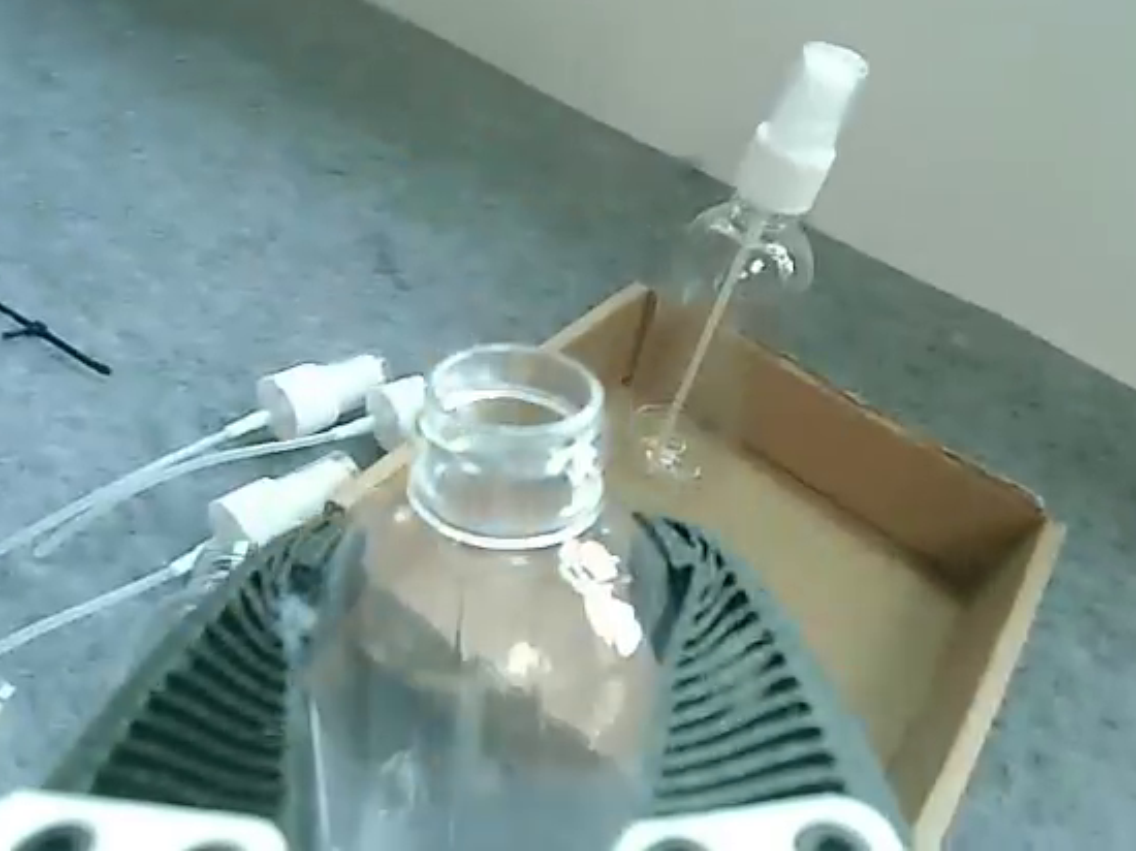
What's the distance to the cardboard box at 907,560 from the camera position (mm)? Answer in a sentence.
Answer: I'd say 303 mm.
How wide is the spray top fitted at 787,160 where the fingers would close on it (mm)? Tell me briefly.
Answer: roughly 17 mm
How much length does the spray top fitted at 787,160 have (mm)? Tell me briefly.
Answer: Probably 43 mm.
